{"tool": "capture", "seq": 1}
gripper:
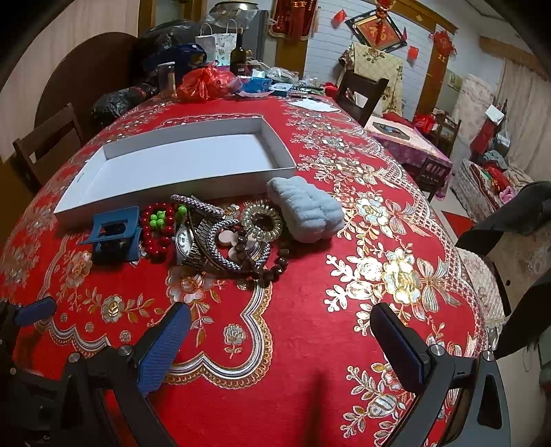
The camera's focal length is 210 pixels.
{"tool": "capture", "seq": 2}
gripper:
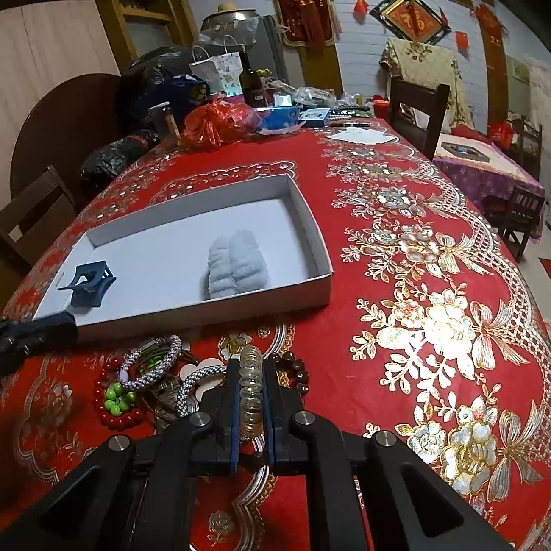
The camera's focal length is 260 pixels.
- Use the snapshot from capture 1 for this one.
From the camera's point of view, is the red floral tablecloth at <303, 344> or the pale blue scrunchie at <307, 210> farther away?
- The pale blue scrunchie
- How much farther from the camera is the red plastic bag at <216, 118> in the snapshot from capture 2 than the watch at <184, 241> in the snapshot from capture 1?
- 41.8 centimeters
